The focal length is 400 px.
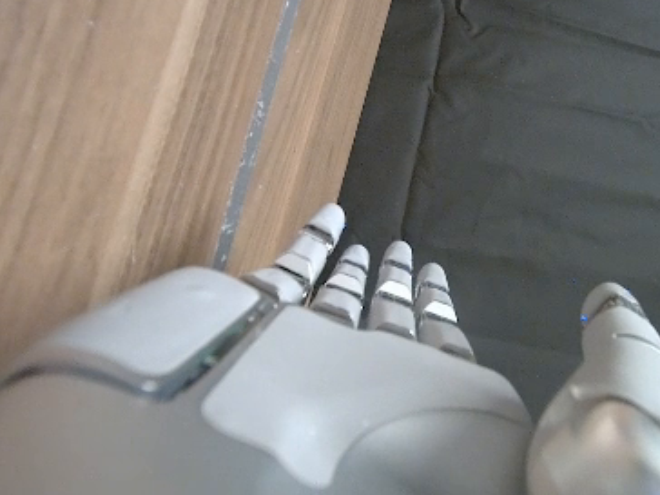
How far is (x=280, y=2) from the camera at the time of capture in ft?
0.743

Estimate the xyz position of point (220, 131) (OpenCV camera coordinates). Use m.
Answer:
(-0.048, -0.051, 0.207)

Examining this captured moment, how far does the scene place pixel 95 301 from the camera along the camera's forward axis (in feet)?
0.538

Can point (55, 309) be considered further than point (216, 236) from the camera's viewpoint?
No

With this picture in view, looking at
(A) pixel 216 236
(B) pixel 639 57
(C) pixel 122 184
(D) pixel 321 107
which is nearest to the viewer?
(C) pixel 122 184

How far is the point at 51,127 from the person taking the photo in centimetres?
13.0

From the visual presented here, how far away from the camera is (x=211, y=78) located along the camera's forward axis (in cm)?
19.0

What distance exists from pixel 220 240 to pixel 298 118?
0.106 metres

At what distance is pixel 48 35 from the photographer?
0.122 m

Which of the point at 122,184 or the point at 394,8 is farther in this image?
the point at 394,8

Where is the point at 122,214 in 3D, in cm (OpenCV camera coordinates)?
(-7.0, -1.1, 16.4)

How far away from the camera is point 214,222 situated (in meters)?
0.226

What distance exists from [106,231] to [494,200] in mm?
409

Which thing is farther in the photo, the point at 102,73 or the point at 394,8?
the point at 394,8

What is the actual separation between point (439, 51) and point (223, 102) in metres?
0.362

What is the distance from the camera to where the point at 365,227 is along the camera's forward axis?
1.601 feet

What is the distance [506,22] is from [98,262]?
49.2cm

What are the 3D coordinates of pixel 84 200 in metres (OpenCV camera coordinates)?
(-0.073, -0.014, 0.148)

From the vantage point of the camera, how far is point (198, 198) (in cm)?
20.7

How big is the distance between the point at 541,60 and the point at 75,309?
0.505 metres

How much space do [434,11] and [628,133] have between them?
28.0 cm

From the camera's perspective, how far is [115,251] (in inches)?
6.55

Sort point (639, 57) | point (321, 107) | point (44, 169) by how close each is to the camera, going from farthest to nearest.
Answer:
point (639, 57) > point (321, 107) > point (44, 169)
